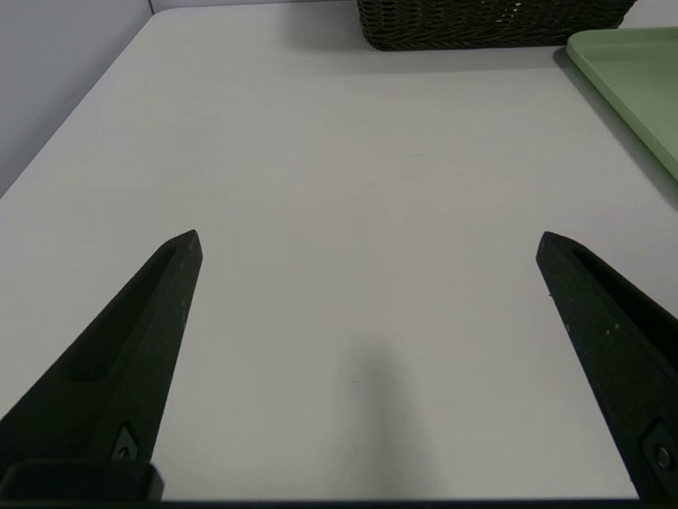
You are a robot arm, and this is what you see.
> How much greater is the camera distance to the spot at pixel (429, 134) than to the spot at pixel (395, 430) in centimetres?
Estimated 15.4 centimeters.
> The spot at pixel (150, 393) — depth in centimetres?
It's roughly 8.4 centimeters from the lens.
> From where this photo was taken, how far away is the spot at pixel (433, 474) in centimetres?
It's about 16.6 centimeters away.
> What's the as-the-crow-flies distance from the spot at pixel (491, 379) to the spot at pixel (433, 474) in centimetres?
It comes to 4.8 centimeters.
> How far does the spot at pixel (65, 281) lie from the point of view of this shot in centimetres?
24.2 centimeters, roughly.
